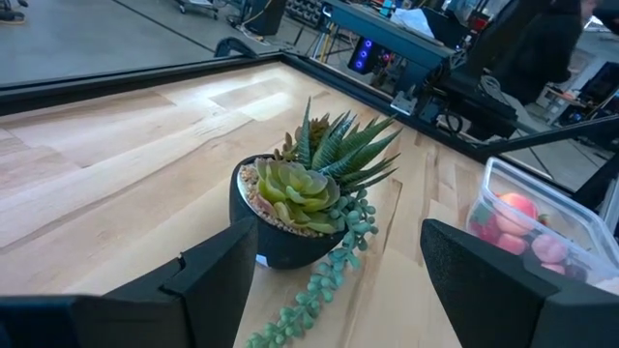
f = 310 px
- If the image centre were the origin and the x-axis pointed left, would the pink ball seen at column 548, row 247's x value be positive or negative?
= negative
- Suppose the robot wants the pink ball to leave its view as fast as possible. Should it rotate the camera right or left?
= left
